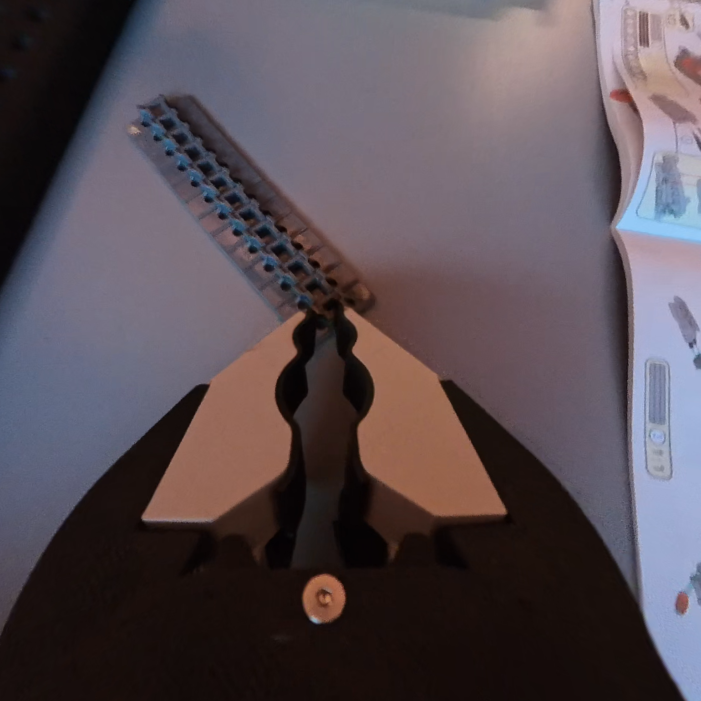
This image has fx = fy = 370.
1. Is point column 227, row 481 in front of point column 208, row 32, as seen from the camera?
Yes.
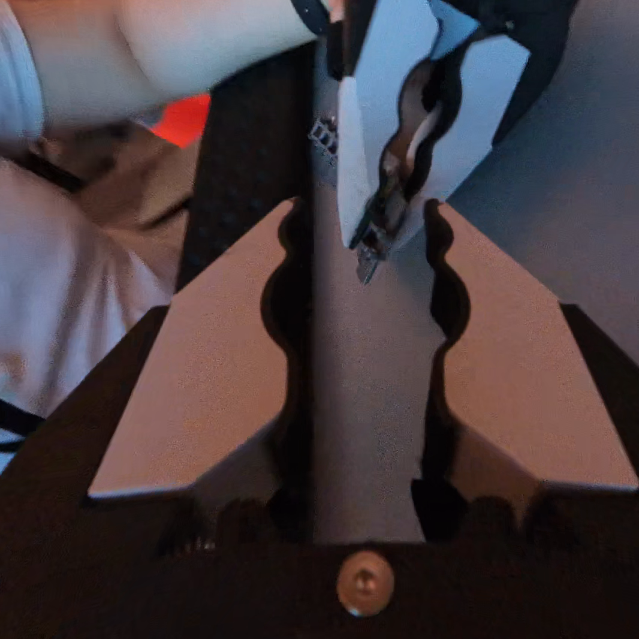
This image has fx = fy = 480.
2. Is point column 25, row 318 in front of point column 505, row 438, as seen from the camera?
No.
